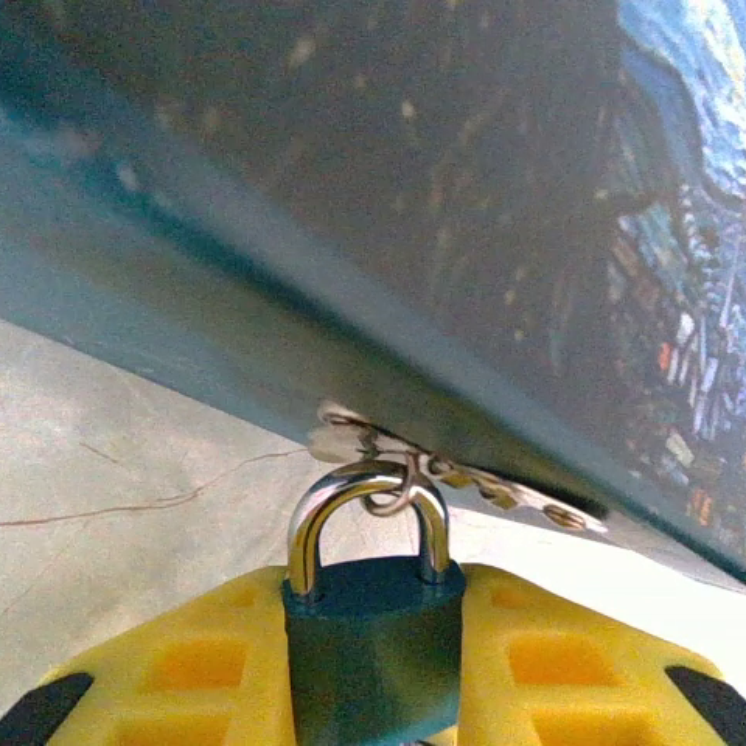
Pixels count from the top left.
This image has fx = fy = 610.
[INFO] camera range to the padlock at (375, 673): 7.9 cm
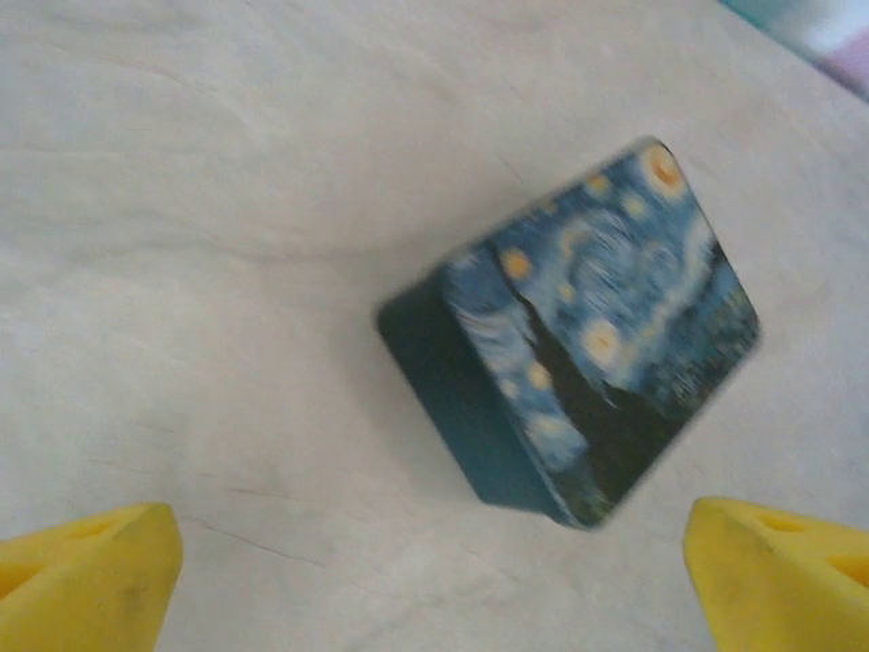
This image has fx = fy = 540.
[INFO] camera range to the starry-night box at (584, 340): 23.3 cm
